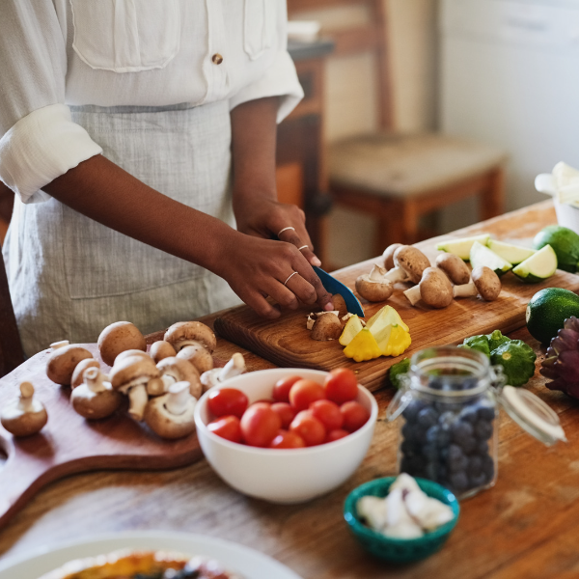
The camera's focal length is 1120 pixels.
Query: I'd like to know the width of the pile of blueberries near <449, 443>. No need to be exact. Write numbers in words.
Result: Three inches.
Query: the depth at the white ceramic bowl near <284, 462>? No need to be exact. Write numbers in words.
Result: Thirty-seven inches.
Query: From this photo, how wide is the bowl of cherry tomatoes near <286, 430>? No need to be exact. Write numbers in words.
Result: Six inches.
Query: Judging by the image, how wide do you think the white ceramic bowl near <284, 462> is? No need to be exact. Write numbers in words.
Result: Six inches.
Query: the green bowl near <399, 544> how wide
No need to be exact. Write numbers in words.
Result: Three inches.
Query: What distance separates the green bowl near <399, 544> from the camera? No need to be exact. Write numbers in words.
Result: Thirty-five inches.
